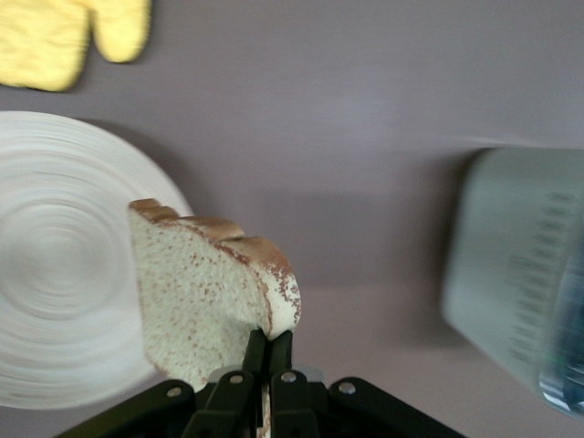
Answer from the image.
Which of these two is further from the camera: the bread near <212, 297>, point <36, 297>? point <36, 297>
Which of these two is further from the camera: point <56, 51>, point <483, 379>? point <483, 379>
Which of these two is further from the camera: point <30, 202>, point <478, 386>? point <478, 386>
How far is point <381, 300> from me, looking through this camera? 46.2 centimetres
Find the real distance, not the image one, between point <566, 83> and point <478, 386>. 43.8 centimetres
